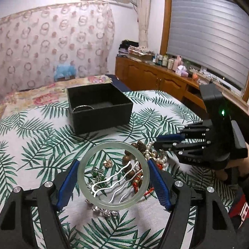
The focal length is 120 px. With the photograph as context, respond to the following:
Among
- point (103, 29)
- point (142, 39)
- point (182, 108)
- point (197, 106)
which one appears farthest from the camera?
point (142, 39)

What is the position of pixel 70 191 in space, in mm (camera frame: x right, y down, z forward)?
(-43, 54, 77)

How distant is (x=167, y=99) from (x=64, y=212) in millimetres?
463

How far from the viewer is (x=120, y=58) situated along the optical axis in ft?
6.440

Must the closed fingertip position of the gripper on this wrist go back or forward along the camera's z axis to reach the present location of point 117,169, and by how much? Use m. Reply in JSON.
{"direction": "forward", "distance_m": 0.056}

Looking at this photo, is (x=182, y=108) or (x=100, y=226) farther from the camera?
(x=182, y=108)

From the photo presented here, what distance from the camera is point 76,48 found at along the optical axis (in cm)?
156.4

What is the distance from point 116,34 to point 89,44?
54.7cm

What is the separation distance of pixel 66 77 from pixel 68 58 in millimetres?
377

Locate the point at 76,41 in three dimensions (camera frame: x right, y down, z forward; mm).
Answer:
(-756, -1418, 1491)

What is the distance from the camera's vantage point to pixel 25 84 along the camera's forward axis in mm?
1366

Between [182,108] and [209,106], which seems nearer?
[209,106]

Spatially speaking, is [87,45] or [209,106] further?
[87,45]

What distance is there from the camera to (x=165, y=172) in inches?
3.55

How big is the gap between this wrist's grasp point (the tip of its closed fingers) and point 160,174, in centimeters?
5.8

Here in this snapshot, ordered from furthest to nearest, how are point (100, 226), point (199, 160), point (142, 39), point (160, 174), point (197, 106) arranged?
point (142, 39) > point (197, 106) > point (199, 160) > point (100, 226) > point (160, 174)

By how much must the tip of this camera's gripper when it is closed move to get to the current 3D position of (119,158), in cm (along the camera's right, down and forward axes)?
(0.3, 1.9, 7.4)

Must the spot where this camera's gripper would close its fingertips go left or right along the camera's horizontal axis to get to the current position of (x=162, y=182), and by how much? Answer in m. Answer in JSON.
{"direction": "right", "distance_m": 0.042}

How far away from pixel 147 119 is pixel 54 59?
198.1 cm

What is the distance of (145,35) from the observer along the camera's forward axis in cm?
165.9

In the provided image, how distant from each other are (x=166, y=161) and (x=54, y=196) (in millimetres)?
182

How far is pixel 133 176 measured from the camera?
0.550 feet

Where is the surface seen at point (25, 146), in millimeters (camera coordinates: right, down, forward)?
(-204, 43, 177)

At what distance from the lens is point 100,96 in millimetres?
328

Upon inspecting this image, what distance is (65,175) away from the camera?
0.079 metres

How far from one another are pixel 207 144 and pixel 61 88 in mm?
1294

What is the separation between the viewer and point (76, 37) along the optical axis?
1.450m
